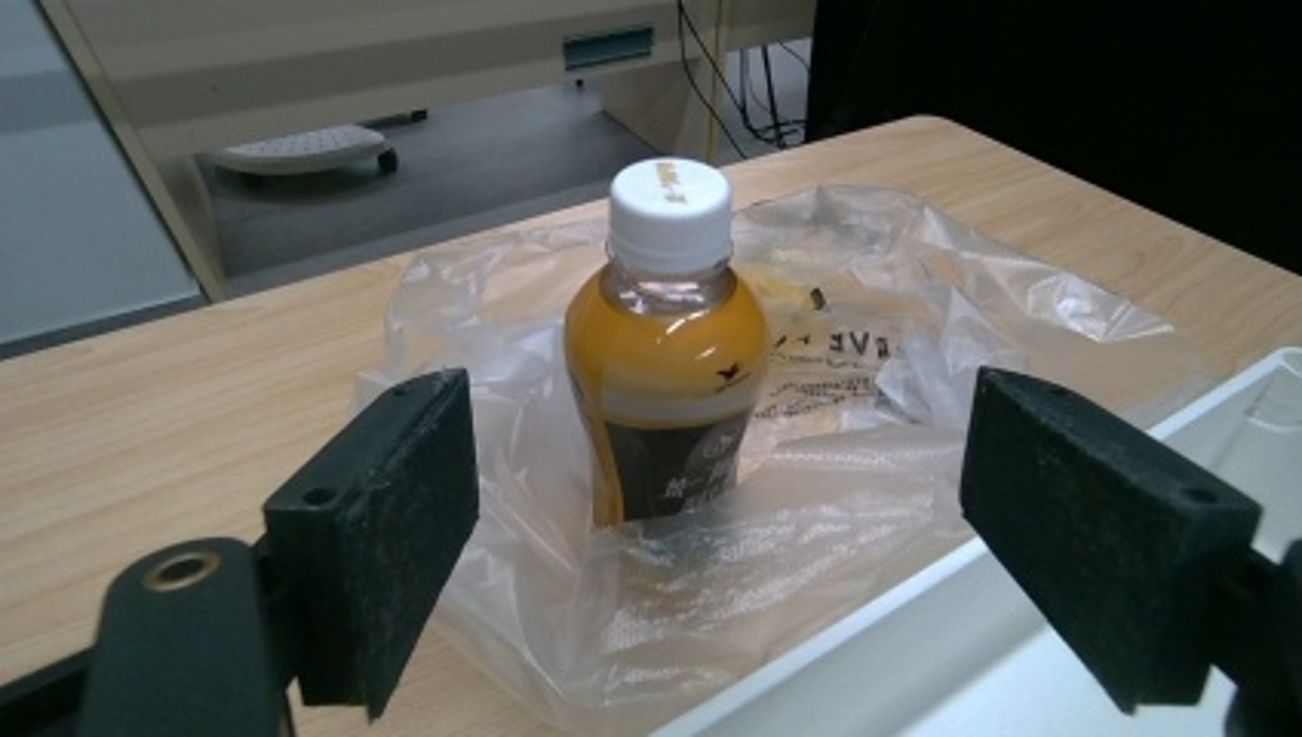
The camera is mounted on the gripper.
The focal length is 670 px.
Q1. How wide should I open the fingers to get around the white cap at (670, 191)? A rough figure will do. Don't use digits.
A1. Three centimetres.

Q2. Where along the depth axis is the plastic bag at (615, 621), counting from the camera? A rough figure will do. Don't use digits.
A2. Seventeen centimetres.

